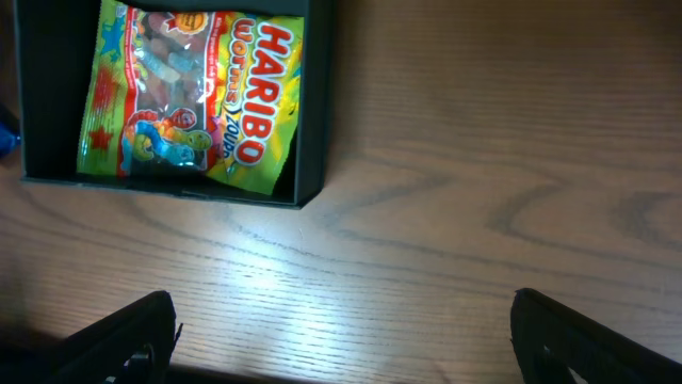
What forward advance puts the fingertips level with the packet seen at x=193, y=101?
8.0 inches.
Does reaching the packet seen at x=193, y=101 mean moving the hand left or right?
Left.
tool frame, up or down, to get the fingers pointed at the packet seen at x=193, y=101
Up.
